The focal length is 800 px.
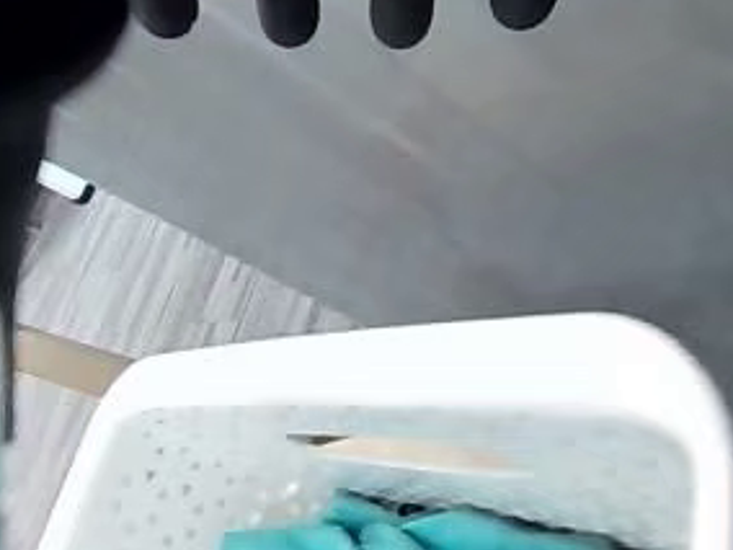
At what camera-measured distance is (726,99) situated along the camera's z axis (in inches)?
11.14

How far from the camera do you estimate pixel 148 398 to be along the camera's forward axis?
37.1 cm

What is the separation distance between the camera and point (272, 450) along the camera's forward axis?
0.396 metres

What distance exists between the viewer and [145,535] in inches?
14.79

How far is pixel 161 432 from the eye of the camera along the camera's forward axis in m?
0.378
